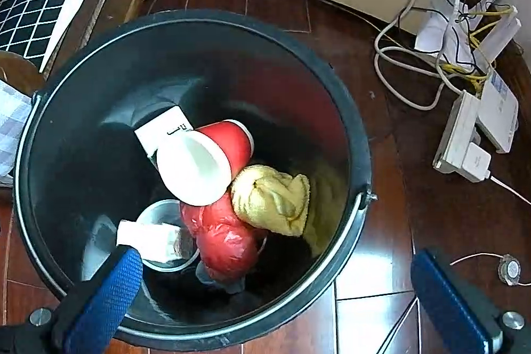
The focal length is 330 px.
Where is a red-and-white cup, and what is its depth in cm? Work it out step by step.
Position in the image: (199, 163)
Opposite edges: (160, 175), (251, 154)
Apparent span = √((251 − 160)² + (175 − 154)²) = 93 px
True span ≈ 8.9 cm
Distance from the camera = focal length × true span / apparent span = 330 × 8.9 / 93 = 31.6 cm
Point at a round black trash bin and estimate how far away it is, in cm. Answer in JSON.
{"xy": [83, 173], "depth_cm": 25.6}
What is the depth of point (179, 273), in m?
0.319
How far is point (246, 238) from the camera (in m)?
0.285
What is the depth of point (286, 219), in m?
0.273
